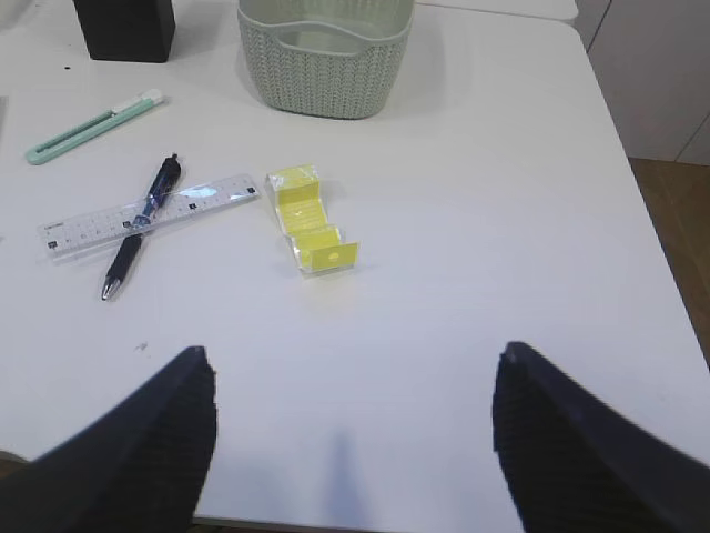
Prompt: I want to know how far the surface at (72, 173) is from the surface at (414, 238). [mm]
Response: 284 mm

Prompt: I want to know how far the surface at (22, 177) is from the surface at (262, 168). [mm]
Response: 189 mm

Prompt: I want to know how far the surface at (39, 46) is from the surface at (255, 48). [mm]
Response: 250 mm

